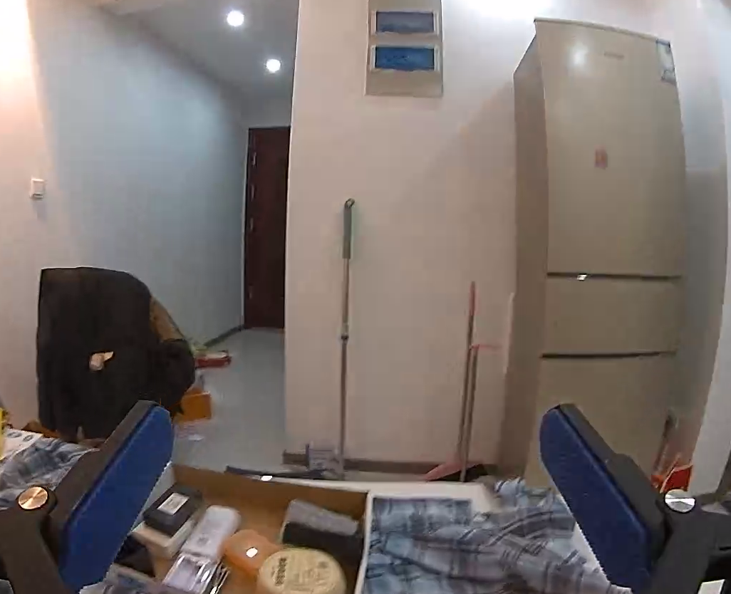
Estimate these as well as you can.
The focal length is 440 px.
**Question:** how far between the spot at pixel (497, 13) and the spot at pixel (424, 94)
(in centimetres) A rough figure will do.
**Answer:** Straight line: 54cm.

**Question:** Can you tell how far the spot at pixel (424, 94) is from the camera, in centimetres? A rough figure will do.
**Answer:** Somewhere near 165cm.

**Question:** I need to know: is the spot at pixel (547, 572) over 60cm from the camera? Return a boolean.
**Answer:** false

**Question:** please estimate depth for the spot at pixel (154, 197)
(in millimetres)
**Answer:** I'd say 2758mm.

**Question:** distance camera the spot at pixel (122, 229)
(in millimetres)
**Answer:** The depth is 2425mm.

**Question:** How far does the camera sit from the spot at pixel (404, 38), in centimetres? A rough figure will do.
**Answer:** The depth is 162cm.

